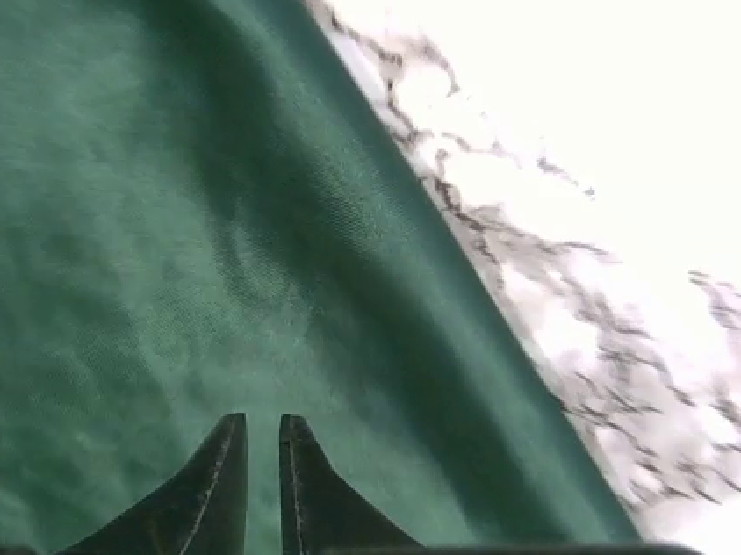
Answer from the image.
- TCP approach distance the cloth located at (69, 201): 2.1in
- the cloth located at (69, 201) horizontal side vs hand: Left
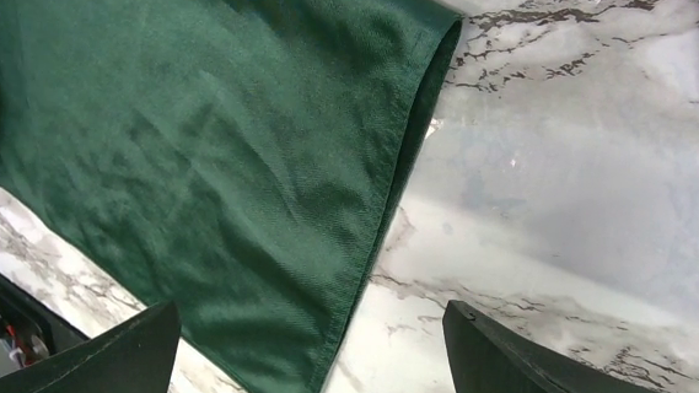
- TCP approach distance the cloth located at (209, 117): 4.4in
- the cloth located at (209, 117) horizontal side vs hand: Left
